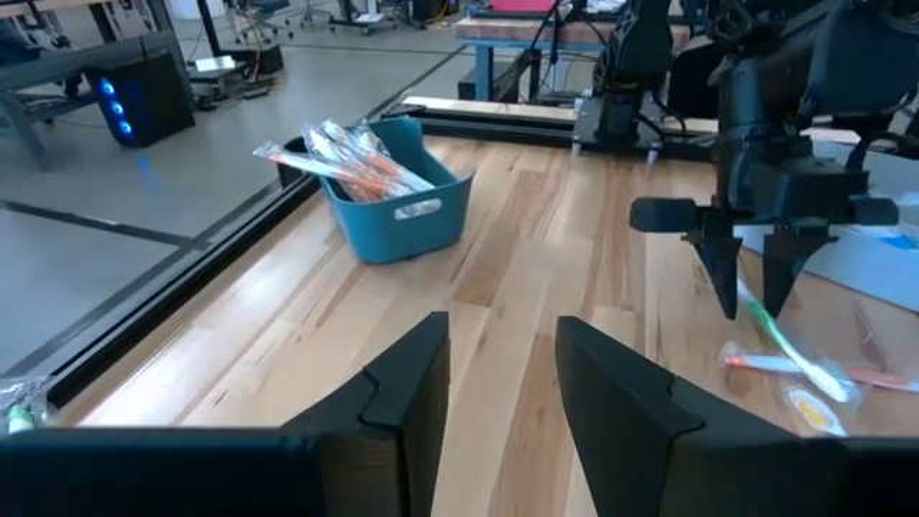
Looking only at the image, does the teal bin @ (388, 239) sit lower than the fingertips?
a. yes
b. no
b. no
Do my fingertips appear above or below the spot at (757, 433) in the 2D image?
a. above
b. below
a. above
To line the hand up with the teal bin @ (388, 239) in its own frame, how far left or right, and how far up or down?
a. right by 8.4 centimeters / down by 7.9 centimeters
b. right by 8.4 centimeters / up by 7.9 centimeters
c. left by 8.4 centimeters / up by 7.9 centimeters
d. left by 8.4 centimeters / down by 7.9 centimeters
d. left by 8.4 centimeters / down by 7.9 centimeters
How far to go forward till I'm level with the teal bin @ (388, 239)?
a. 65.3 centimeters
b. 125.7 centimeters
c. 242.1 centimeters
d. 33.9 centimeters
d. 33.9 centimeters
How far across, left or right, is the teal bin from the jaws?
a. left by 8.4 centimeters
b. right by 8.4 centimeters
a. left by 8.4 centimeters
